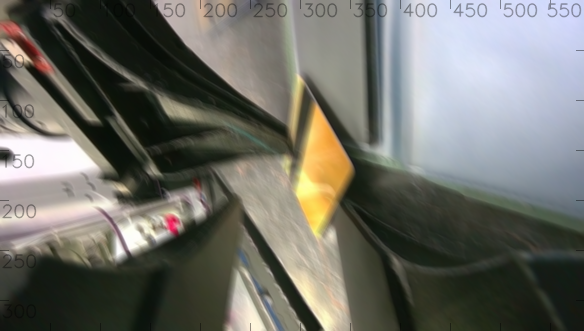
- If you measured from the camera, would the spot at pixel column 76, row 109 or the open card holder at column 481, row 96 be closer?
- the open card holder at column 481, row 96
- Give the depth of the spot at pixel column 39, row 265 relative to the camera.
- approximately 3.3 centimetres
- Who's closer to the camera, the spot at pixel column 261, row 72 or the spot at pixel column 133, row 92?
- the spot at pixel column 133, row 92
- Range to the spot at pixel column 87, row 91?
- approximately 13.3 centimetres
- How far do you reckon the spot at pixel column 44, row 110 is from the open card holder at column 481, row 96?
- approximately 19.0 centimetres
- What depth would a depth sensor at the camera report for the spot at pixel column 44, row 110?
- approximately 15.1 centimetres
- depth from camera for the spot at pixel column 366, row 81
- approximately 10.3 centimetres
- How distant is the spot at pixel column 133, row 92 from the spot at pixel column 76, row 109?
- approximately 2.6 centimetres
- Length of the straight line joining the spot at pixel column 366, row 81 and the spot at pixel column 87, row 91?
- approximately 12.1 centimetres
